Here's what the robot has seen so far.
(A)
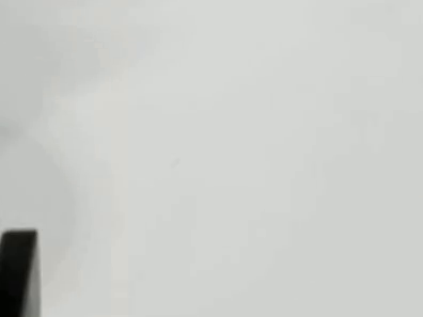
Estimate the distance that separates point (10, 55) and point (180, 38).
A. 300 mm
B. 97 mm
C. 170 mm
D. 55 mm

B

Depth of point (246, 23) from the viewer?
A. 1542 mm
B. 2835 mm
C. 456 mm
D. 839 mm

C

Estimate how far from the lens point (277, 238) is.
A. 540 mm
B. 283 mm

A

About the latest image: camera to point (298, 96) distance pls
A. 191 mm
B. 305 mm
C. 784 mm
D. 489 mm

D

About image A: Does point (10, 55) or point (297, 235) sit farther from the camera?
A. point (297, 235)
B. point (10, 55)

A

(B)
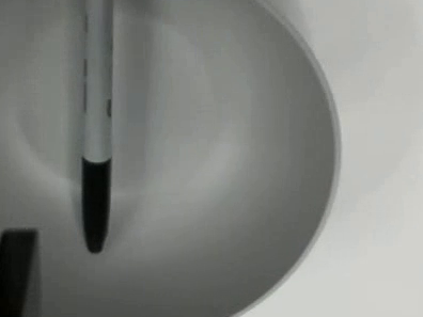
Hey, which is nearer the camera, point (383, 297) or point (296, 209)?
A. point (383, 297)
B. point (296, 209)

B

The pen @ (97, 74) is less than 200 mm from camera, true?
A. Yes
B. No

B

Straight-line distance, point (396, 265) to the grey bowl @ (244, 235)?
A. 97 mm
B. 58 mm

A

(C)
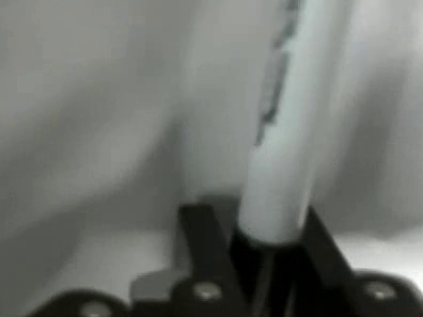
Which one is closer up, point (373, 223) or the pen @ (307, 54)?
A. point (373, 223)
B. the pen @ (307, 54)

B

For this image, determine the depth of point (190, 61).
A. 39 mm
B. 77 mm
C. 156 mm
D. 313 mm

C

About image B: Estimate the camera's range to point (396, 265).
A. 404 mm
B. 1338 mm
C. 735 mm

A

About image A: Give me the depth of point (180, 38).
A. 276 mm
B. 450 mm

B

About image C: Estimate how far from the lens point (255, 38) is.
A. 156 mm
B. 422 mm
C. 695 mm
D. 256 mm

A

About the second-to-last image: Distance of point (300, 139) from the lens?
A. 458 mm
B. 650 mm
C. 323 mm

C

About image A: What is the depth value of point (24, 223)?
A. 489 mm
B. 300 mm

A

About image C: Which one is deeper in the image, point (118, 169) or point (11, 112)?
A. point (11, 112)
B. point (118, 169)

B

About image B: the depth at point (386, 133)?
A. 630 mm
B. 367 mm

B

